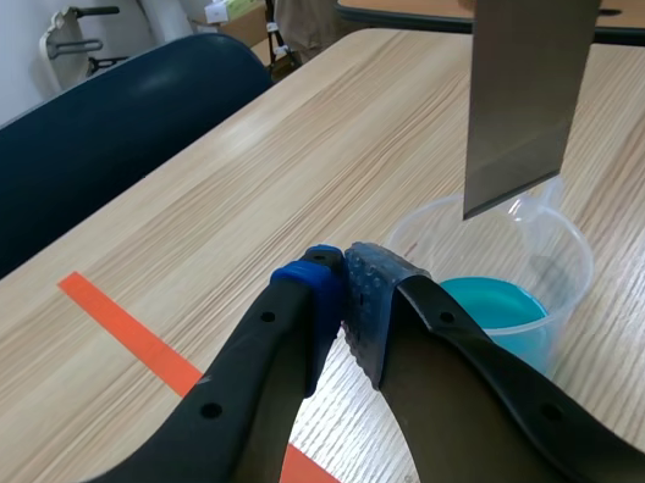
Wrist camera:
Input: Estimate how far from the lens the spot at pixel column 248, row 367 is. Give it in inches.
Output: 3.0 inches.
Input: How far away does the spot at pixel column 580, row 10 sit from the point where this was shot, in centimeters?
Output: Around 13.8 centimeters.
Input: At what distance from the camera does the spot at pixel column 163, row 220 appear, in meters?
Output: It's 0.455 meters away.
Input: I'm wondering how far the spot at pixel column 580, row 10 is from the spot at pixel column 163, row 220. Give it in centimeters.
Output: It's about 39.2 centimeters.
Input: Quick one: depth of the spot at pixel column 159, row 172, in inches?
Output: Roughly 20.5 inches from the viewpoint.
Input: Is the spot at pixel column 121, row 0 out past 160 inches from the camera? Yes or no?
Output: No
